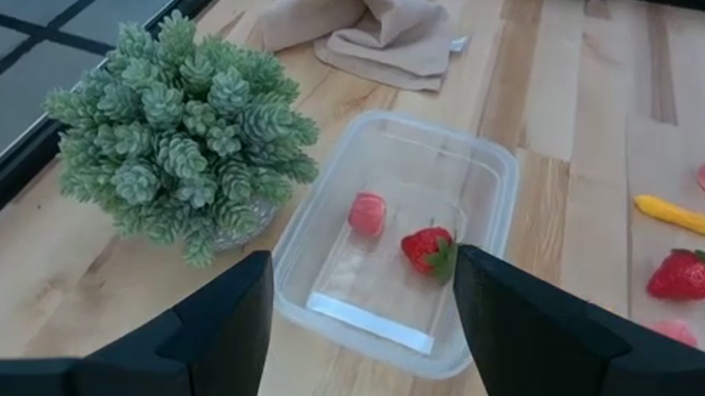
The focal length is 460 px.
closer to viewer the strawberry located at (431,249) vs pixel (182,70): pixel (182,70)
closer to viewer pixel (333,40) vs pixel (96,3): pixel (333,40)
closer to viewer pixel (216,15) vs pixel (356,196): pixel (356,196)
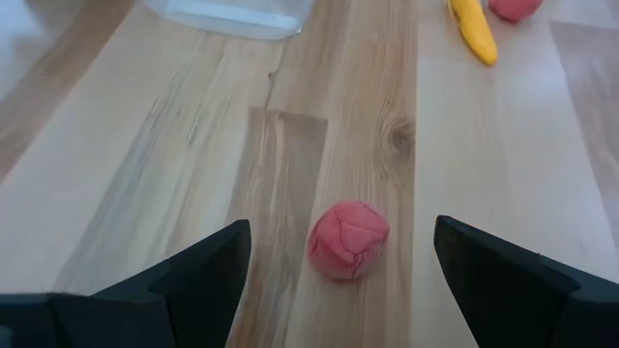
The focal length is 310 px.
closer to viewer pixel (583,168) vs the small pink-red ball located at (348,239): small pink-red ball located at (348,239)
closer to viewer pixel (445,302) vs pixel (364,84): pixel (445,302)
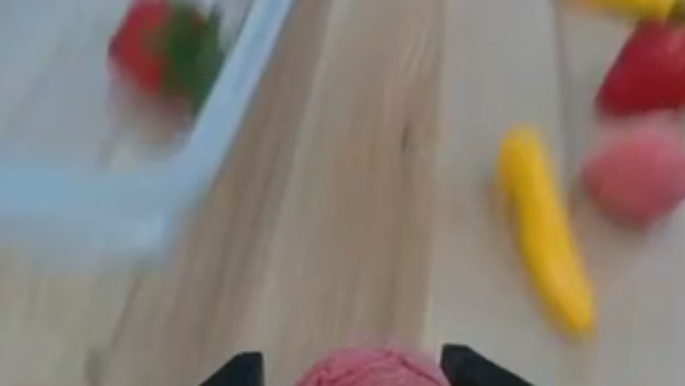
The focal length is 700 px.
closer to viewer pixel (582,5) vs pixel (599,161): pixel (599,161)
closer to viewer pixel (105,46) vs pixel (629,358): pixel (629,358)
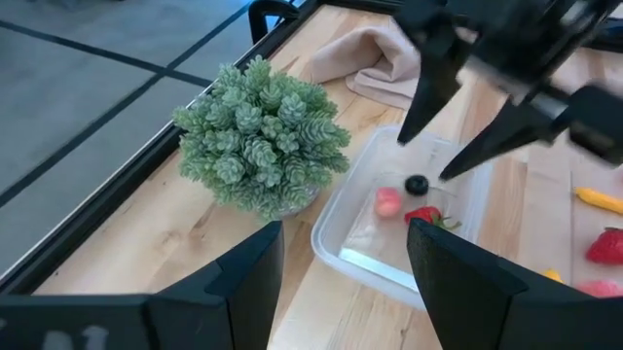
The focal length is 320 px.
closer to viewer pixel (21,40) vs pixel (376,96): pixel (376,96)
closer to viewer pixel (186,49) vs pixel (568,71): pixel (568,71)
